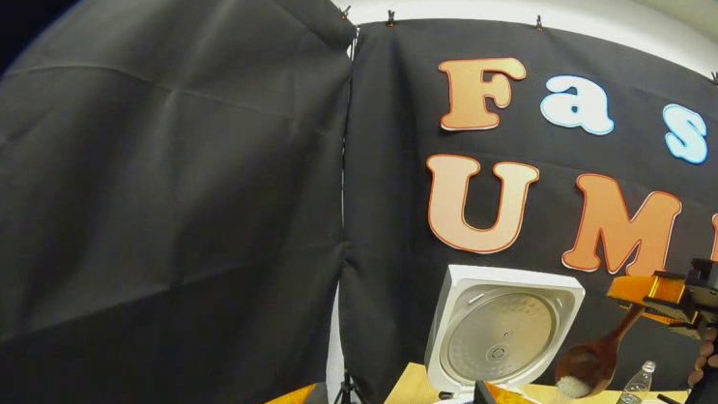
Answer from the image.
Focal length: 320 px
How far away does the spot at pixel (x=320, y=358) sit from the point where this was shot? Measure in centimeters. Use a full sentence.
The spot at pixel (x=320, y=358) is at a depth of 92.5 cm.
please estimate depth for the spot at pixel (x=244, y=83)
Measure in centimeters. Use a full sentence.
The spot at pixel (x=244, y=83) appears at a camera distance of 63.5 cm.
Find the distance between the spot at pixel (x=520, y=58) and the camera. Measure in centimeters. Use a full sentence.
Relative to the camera, the spot at pixel (x=520, y=58) sits at a depth of 83.6 cm.
